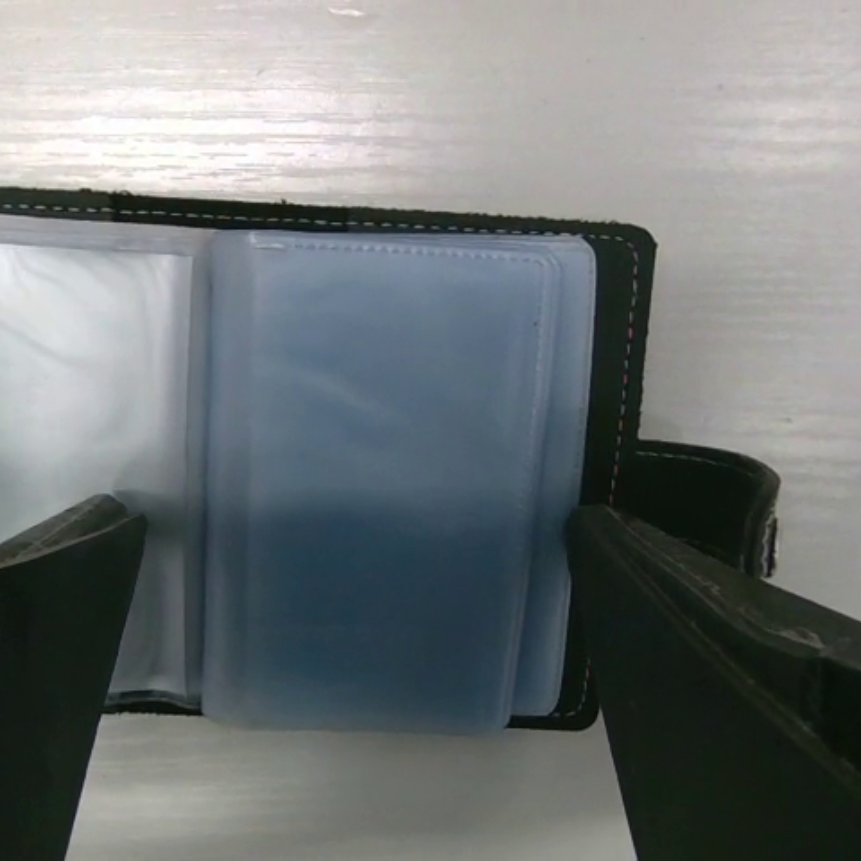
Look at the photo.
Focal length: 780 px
[request] For the card holder at (36, 323), what's the left/right correction for the gripper? A rough figure will do.
[reply] 57 mm left.
[request] Determine the axial distance between the fingertips and the card holder at (36, 323). A rough figure will do.
[reply] 22 mm.
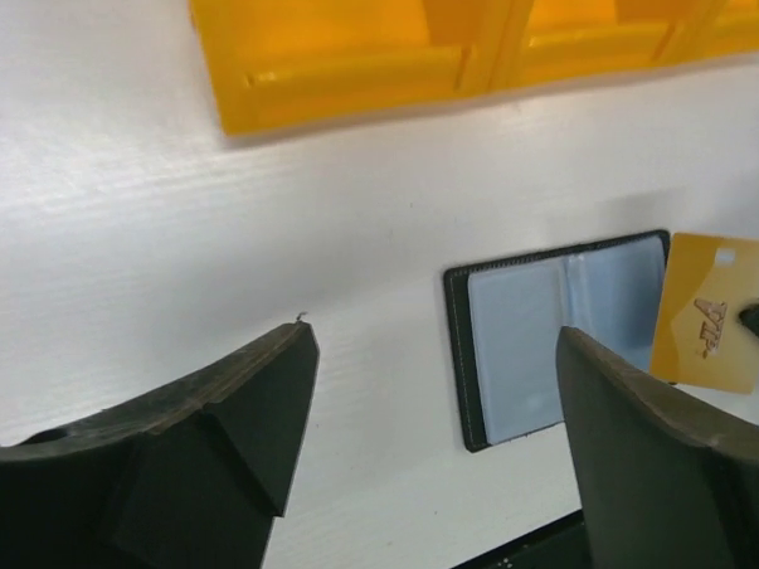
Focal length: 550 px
[request] For the card holder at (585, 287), what's the left/right correction for the gripper? A rough figure will do.
[reply] 84 mm right.
[request] Determine the axial distance between the fingertips and the card holder. A rough figure will do.
[reply] 118 mm.
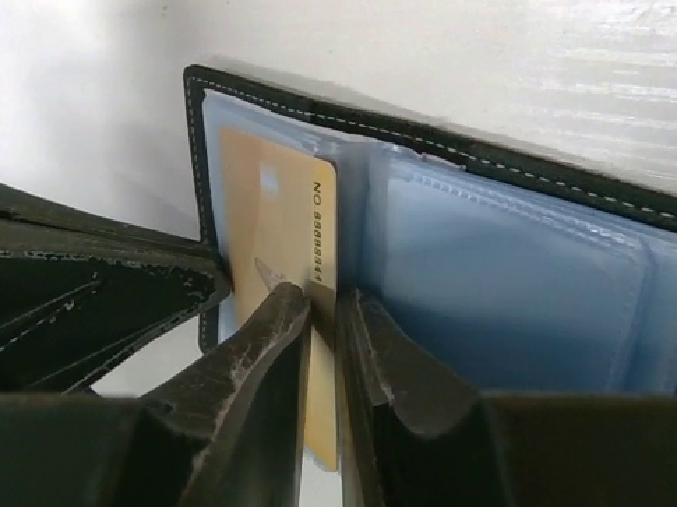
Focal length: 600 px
[request] For the card holder at (549, 273), what's the left/right correction for the gripper? A rough figure will do.
[reply] 43 mm right.
[request] Determine the axial distance between the fingertips and the gold credit card. A rough figure will do.
[reply] 29 mm.
